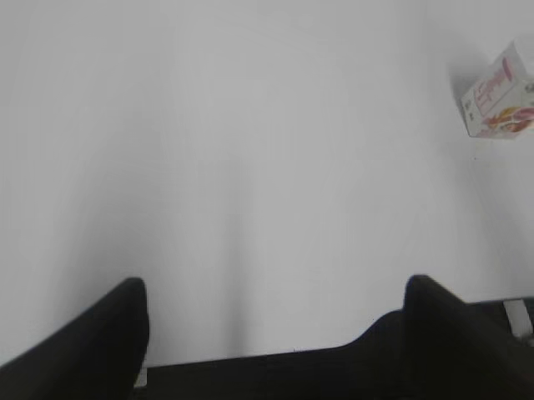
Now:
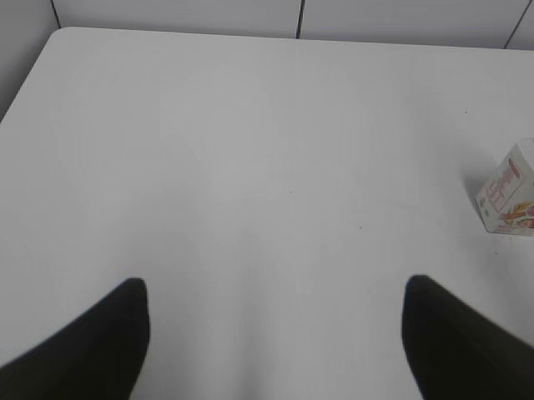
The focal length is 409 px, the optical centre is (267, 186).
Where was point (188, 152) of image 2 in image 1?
[149, 50]
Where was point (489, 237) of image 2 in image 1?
[469, 143]
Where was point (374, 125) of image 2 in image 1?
[360, 13]
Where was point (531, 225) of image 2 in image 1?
[515, 129]
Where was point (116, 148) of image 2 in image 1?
[65, 45]
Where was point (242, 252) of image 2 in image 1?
[216, 165]
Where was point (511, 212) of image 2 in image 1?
[496, 116]
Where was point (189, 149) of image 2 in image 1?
[151, 46]
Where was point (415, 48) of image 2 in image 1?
out of view
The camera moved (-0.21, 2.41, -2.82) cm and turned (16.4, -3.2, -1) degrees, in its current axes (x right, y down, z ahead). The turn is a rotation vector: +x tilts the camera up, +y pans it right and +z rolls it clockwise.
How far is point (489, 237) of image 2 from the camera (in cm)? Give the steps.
Same point in image 1: (469, 143)
Lens distortion: small
Without the rotation = (469, 143) rotated by (-16.4, 3.2, 1) degrees = (501, 265)
Shift in y = 265 - 237 = 28 px
Pixels from centre = 265 - 186 = 79 px
Depth = (focal length * move down - pixels from centre * move ahead) / shift = (409 * 2.41 - 79 * (-2.82)) / 28 = (985.69 - (-222.78)) / 28 = 1208.47 / 28 = 43.2 cm
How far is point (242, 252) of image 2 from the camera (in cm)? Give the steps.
Same point in image 1: (216, 165)
Lens distortion: small
Without the rotation = (216, 165) rotated by (-16.4, 3.2, 1) degrees = (238, 283)
Shift in y = 283 - 252 = 31 px
Pixels from centre = 283 - 186 = 97 px
Depth = (focal length * move down - pixels from centre * move ahead) / shift = (409 * 2.41 - 97 * (-2.82)) / 31 = (985.69 - (-273.54)) / 31 = 1259.23 / 31 = 40.6 cm
